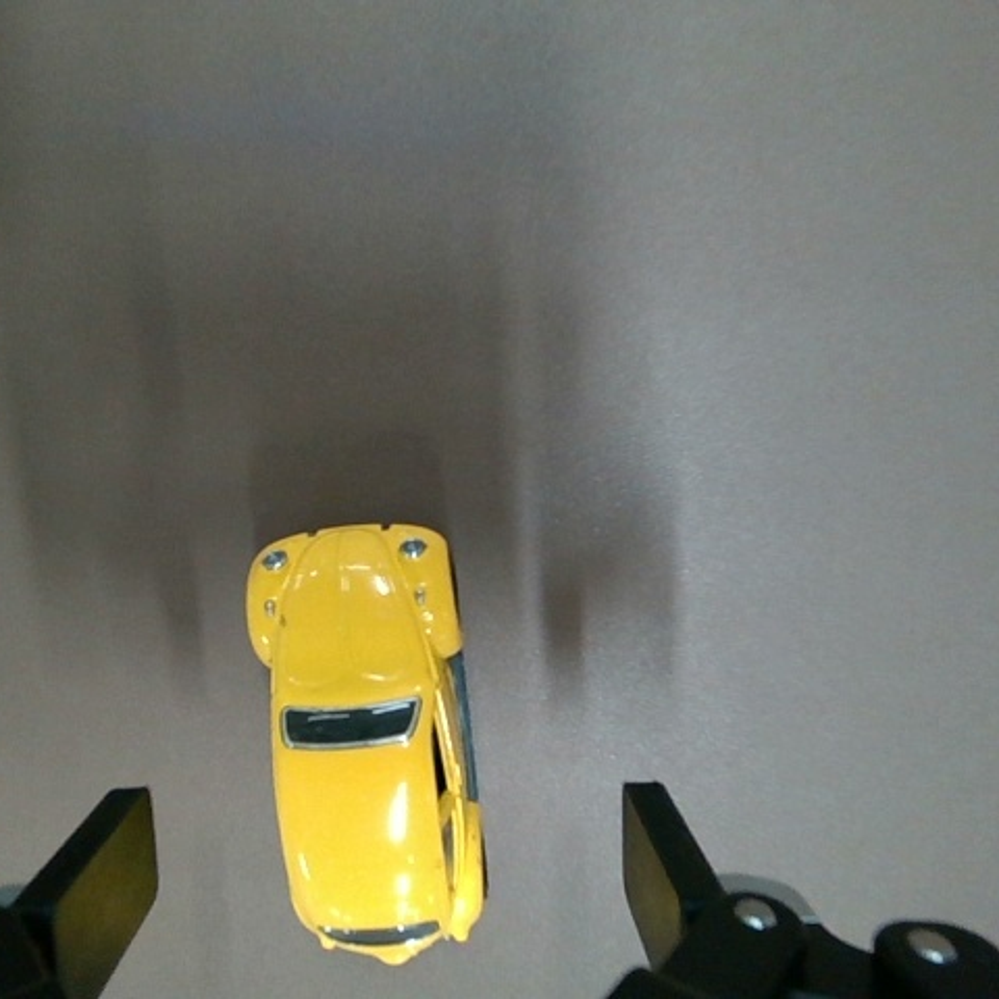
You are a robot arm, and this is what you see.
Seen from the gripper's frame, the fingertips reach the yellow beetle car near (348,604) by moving 0.3 inches to the left, 1.5 inches up and 0.3 inches forward.
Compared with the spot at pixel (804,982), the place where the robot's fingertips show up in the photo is higher.
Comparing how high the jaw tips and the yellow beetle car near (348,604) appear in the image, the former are lower.
